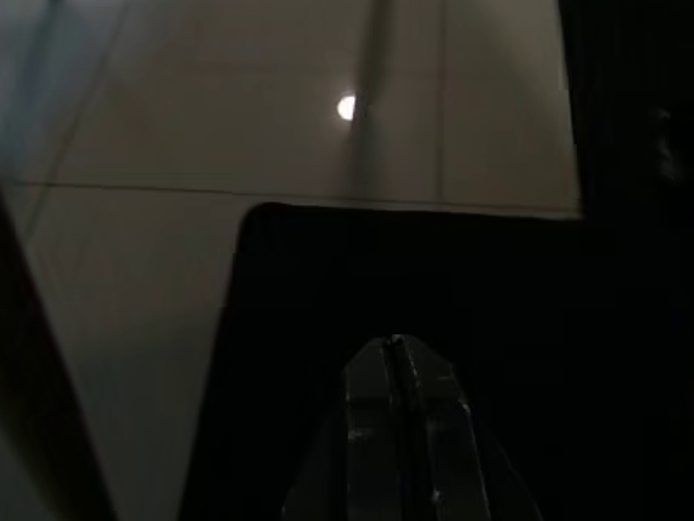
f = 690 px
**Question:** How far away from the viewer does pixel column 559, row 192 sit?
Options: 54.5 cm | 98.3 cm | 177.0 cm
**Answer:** 98.3 cm

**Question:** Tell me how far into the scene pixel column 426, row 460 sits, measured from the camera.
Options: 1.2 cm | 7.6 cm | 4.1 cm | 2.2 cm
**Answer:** 7.6 cm

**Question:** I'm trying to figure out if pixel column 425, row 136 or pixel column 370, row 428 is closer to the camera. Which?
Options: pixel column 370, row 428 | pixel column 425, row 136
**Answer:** pixel column 370, row 428

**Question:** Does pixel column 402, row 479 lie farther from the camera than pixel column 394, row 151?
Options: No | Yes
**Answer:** No

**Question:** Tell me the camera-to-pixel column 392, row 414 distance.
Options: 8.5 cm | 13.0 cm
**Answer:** 8.5 cm

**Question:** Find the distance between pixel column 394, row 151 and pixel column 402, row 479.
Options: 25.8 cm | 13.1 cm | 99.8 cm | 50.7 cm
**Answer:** 99.8 cm

